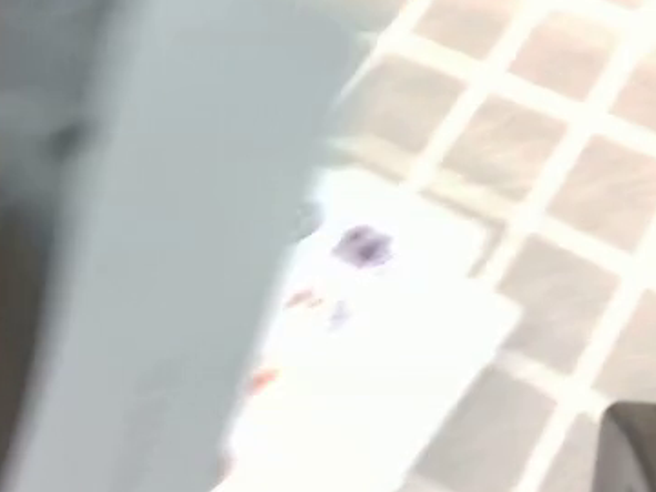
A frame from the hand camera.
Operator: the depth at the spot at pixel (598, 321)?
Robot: Maybe 361 mm.
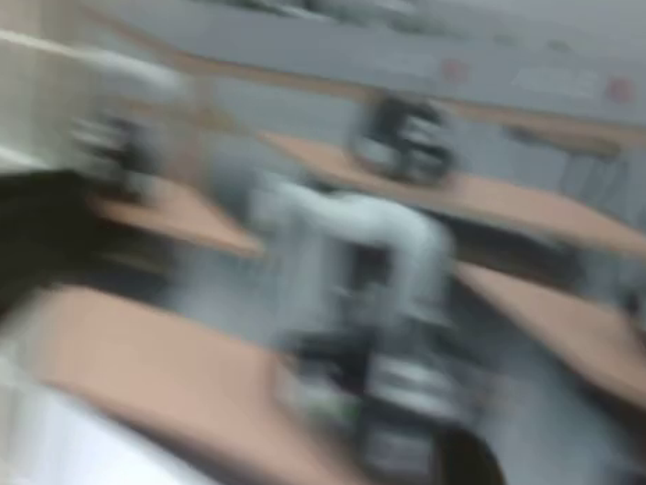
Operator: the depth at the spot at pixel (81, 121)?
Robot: Maybe 280 mm.
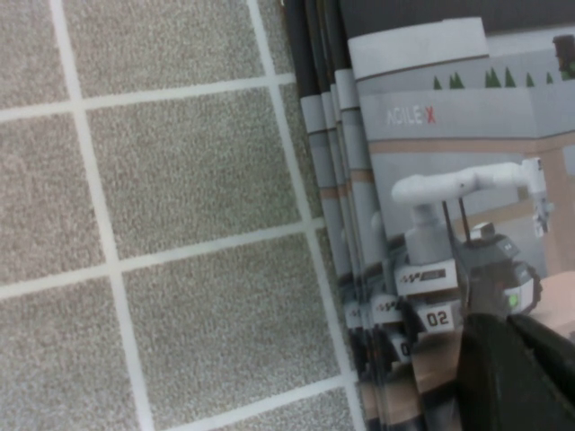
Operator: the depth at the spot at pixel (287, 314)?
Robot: Maybe 140 mm.
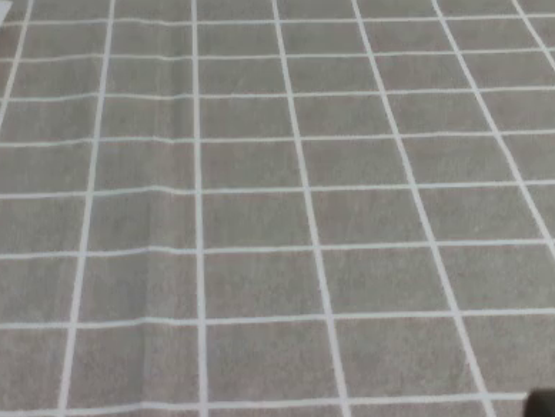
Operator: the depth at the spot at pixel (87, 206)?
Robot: Maybe 362 mm.
